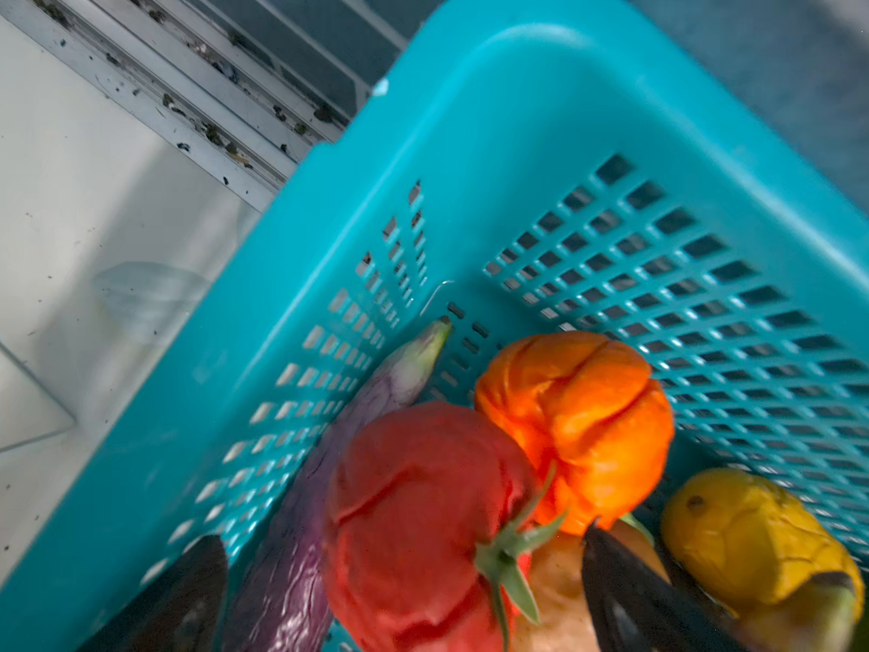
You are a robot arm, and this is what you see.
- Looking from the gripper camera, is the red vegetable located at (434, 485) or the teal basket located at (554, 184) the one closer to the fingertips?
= red vegetable
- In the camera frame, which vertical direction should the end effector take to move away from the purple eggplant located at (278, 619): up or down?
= up
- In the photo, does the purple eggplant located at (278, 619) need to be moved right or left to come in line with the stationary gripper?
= right
